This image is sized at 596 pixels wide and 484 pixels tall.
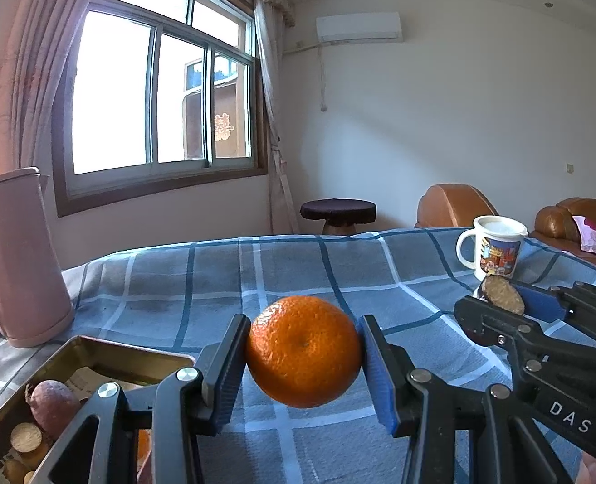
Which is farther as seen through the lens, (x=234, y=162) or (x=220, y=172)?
(x=234, y=162)

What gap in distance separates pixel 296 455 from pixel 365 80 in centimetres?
267.7

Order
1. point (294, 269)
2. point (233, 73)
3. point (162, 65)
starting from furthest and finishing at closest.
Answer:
1. point (233, 73)
2. point (162, 65)
3. point (294, 269)

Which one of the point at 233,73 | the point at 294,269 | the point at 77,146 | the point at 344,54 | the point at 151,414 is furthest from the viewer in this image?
the point at 344,54

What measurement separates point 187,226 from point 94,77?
102.1 cm

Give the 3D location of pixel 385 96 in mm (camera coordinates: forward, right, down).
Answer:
(2176, 782, -1310)

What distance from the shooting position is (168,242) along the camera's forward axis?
1.416m

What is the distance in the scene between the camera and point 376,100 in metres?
2.215

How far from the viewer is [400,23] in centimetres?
176.4

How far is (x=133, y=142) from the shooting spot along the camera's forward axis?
121.6 centimetres

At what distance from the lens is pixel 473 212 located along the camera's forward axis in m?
1.156

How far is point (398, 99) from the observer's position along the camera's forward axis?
214.4 cm

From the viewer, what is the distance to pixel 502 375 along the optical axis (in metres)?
0.183

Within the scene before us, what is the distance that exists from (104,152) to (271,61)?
1.610 meters

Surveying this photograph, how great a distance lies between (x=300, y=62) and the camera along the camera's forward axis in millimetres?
2336

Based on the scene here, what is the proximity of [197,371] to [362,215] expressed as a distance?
2087 millimetres

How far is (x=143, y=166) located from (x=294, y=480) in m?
1.493

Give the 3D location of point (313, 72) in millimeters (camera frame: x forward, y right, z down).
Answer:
(2332, 142, -1639)

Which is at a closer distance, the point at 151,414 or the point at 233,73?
the point at 151,414

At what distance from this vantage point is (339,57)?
219.7 centimetres

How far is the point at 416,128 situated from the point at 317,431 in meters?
2.519

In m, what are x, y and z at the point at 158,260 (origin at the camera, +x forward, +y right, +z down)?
(0.395, -0.216, 0.028)

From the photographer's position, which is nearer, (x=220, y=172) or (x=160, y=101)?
(x=160, y=101)
